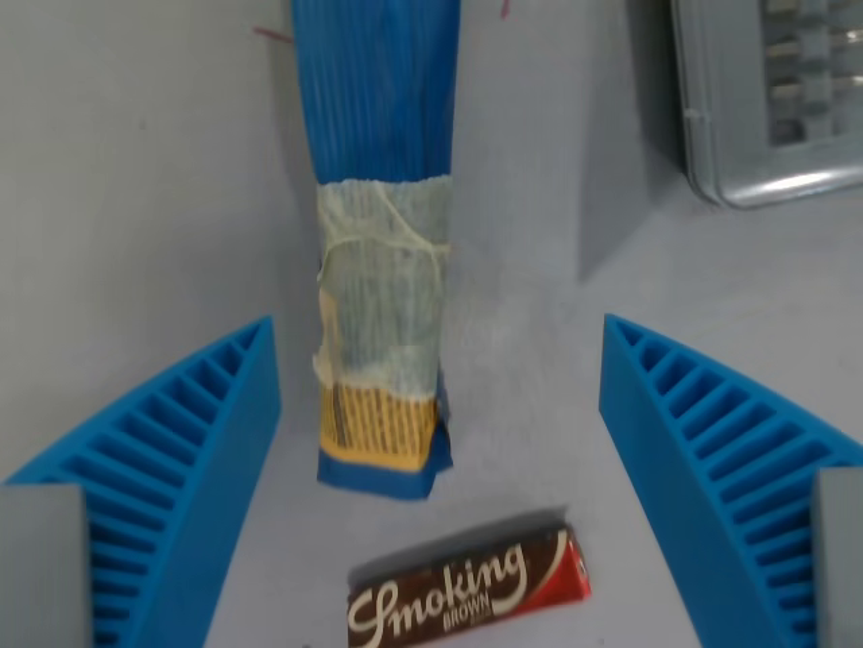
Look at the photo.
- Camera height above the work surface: 22 centimetres
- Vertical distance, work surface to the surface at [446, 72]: 3 centimetres
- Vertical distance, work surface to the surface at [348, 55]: 4 centimetres
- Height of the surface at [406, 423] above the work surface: 3 centimetres
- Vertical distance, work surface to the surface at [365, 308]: 3 centimetres
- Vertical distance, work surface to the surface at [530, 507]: 0 centimetres
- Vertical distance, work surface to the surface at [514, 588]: 2 centimetres
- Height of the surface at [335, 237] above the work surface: 3 centimetres
